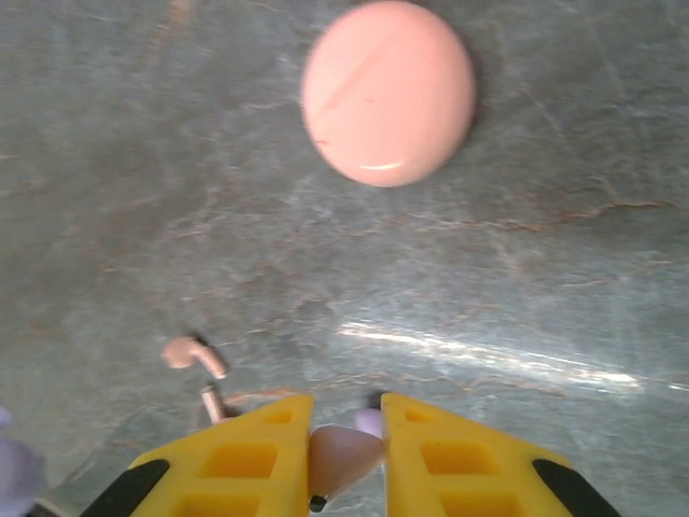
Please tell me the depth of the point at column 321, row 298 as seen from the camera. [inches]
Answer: 6.6 in.
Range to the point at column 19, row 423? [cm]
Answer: 38.0 cm.
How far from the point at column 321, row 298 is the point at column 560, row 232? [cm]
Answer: 9.0 cm.
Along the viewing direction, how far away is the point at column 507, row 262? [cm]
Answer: 13.0 cm.
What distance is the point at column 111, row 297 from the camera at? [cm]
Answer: 24.3 cm.
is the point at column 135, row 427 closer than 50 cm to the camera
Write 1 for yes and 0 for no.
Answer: 1
